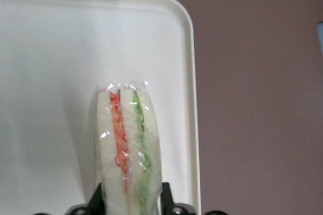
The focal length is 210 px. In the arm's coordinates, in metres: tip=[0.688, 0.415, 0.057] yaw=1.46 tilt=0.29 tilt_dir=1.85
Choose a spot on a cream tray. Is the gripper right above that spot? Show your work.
Cream tray: at (36, 69)
Spot straight below the gripper: (135, 192)
Error right in the picture ≈ -0.077 m
Error up in the picture ≈ 0.099 m
Picture right, in the arm's axes = (cos(yaw), sin(yaw)) = (cos(1.46), sin(1.46)) = (0.111, 0.994)
Picture up, in the arm's axes = (-sin(yaw), cos(yaw)) = (-0.994, 0.111)
Move = error right * picture right + error up * picture up = -0.077 * (0.111, 0.994) + 0.099 * (-0.994, 0.111) = (-0.107, -0.066) m
Goal = tip + move = (0.688, 0.415) + (-0.107, -0.066) = (0.581, 0.349) m
Length of the move = sqrt((-0.107)^2 + (-0.066)^2) = 0.126 m
Lined up (within 0.02 m)? 0.126 >= 0.02, so no
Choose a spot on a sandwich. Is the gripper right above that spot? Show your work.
Sandwich: at (127, 166)
Spot straight below the gripper: (135, 192)
Error right in the picture ≈ -0.009 m
Error up in the picture ≈ 0.022 m
Picture right, in the arm's axes = (cos(yaw), sin(yaw)) = (cos(1.46), sin(1.46)) = (0.111, 0.994)
Picture up, in the arm's axes = (-sin(yaw), cos(yaw)) = (-0.994, 0.111)
Move = error right * picture right + error up * picture up = -0.009 * (0.111, 0.994) + 0.022 * (-0.994, 0.111) = (-0.023, -0.007) m
Goal = tip + move = (0.688, 0.415) + (-0.023, -0.007) = (0.665, 0.408) m
Length of the move = sqrt((-0.023)^2 + (-0.007)^2) = 0.024 m
Lined up (within 0.02 m)? 0.024 >= 0.02, so no
